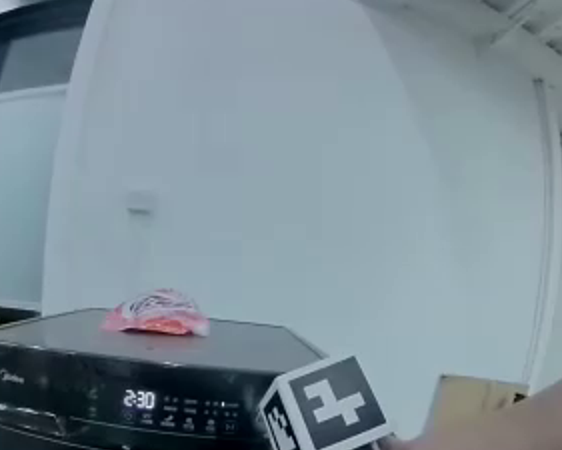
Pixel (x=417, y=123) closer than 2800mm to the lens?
yes
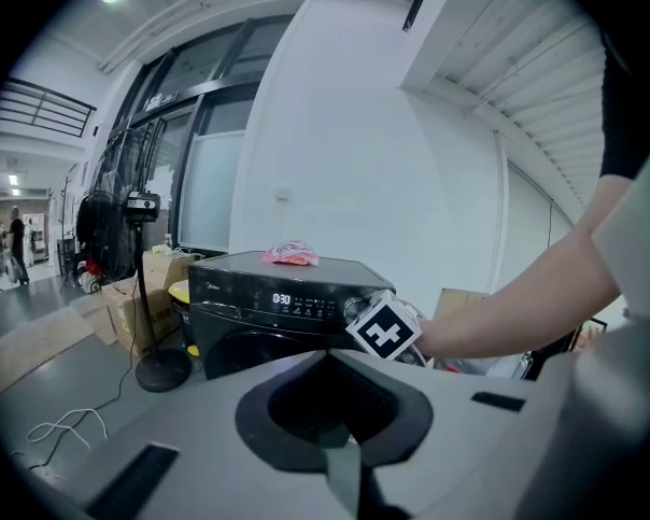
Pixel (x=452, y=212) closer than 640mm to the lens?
no
